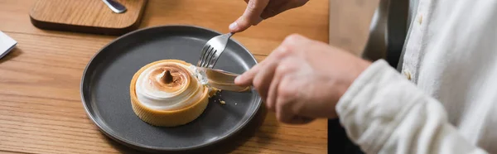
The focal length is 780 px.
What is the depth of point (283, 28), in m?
1.100
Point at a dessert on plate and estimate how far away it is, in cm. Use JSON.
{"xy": [169, 93], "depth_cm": 95.2}
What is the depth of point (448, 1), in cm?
85.9
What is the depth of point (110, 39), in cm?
107.8
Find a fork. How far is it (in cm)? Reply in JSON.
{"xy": [213, 50], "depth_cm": 101.6}
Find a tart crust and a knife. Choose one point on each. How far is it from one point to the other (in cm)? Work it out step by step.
Tart crust: pixel (168, 114), depth ~ 93.7 cm
Knife: pixel (221, 79), depth ~ 96.3 cm
Offset in the image plane ~ 7.5 cm
Depth offset = 96.3 - 93.7 = 2.6 cm
Straight-line distance = sqrt(offset in the image plane**2 + depth offset**2) = sqrt(7.5**2 + 2.6**2) = 7.9 cm
